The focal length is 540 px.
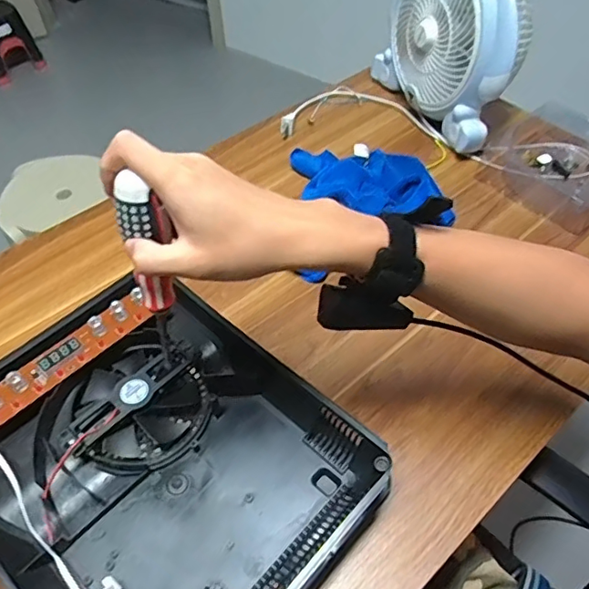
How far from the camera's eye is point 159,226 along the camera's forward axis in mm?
368

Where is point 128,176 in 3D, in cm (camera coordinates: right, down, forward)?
(-10.6, -7.5, 35.3)

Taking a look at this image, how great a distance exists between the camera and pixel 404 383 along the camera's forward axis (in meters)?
0.53

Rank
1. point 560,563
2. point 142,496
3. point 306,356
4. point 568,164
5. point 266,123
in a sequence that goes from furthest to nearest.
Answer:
point 266,123
point 568,164
point 560,563
point 306,356
point 142,496

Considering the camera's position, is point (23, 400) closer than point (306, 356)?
Yes

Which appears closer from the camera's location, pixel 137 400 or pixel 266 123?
pixel 137 400

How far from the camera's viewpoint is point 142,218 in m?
0.36

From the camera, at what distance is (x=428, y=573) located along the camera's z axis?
1.440 feet

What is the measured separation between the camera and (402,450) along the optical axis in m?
0.50

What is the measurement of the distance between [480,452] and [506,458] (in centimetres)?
2.4

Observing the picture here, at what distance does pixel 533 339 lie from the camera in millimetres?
391

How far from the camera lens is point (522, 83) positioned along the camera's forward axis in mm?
907

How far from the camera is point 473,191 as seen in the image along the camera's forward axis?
0.72 m

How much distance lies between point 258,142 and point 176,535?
1.882 feet

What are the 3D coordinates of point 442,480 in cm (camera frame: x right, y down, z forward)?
(13.7, 17.1, 48.0)

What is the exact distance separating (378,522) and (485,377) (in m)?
0.18

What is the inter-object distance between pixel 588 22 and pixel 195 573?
780mm

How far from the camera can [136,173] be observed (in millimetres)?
350

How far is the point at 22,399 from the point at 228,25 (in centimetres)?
249.2

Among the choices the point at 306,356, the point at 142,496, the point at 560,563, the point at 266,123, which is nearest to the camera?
the point at 142,496

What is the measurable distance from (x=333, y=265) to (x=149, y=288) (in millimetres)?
142

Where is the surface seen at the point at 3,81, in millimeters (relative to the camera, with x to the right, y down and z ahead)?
(-1211, -884, 2353)

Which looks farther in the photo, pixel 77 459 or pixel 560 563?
pixel 560 563
